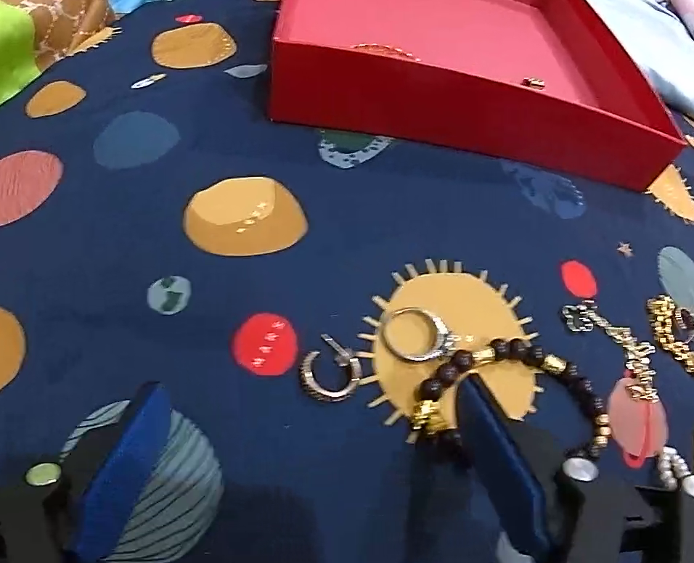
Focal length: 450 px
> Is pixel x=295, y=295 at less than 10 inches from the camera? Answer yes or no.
Yes
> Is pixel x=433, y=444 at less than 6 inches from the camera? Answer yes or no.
Yes
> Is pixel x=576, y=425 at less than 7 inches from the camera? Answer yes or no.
Yes
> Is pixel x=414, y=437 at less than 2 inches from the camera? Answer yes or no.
No
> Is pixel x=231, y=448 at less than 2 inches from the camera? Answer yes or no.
No
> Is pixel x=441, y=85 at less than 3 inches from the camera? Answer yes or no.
No
